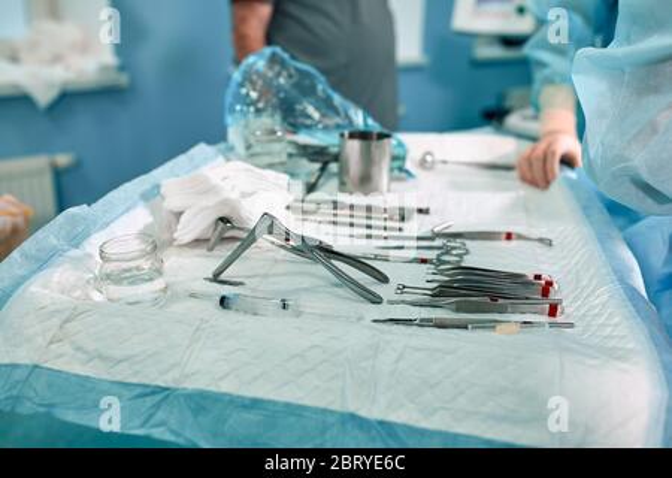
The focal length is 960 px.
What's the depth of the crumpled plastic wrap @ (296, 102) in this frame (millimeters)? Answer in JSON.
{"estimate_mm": 1506}
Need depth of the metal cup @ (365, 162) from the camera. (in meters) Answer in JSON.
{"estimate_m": 1.228}
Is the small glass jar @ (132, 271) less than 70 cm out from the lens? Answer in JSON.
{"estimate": false}
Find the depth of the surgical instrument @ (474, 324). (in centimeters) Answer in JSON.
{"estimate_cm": 86.4}
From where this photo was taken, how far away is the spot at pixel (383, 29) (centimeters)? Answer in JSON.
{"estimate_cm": 194.9}
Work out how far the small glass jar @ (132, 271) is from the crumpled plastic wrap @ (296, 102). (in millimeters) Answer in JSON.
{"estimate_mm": 639}
